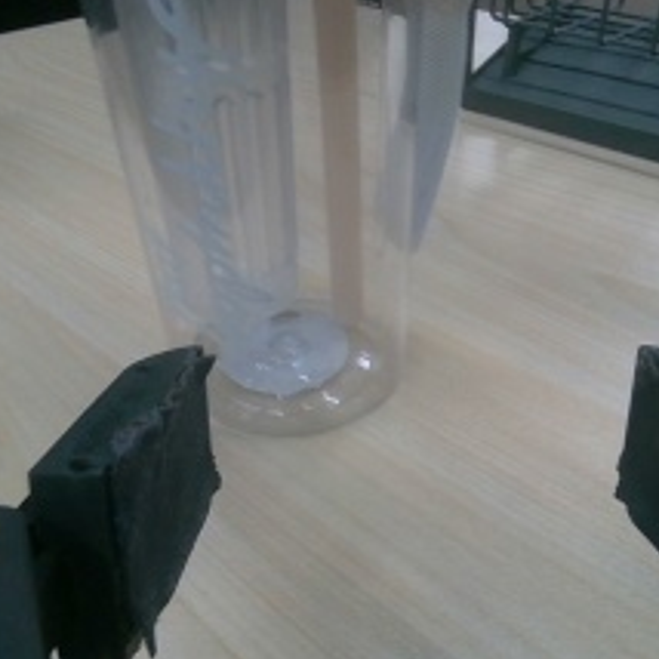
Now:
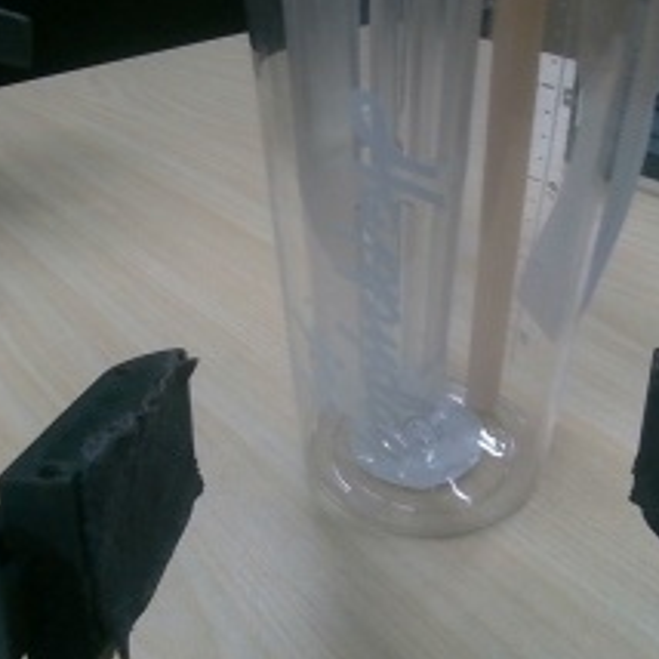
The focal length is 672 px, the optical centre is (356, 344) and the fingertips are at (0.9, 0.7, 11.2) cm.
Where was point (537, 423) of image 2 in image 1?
[392, 330]
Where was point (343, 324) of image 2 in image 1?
[189, 247]
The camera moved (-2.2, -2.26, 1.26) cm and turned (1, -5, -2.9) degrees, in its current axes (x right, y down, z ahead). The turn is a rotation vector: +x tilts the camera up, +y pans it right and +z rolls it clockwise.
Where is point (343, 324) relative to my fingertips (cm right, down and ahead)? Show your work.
Match in image 1: (189, 247)
Lens distortion: small
Without the rotation = (189, 247) rotated by (-1, 5, 2.9) degrees = (255, 254)
Shift in x = 255 - 343 = -88 px
Pixels from centre = 255 - 356 = -101 px
Depth = (focal length × move right - pixels from centre × move ahead) / shift = (672 × (-2.2) - (-101) × 1.26) / (-88) = (-1478.4 - (-127.26)) / (-88) = -1351.14 / (-88) = 15.4 cm
Right of the camera = (x - centre x) × depth / focal length = (343 - 356) × 15.4 / 672 = -0.3 cm
Down from the camera = (y - centre y) × depth / focal length = (324 - 344) × 15.4 / 672 = -0.5 cm
Offset = (right, down, depth) - fingertips = (-0.3, -0.5, 15.4) - (0.9, 0.7, 11.2) = (-1.2, -1.2, 4.2) cm
Between the fingers? no
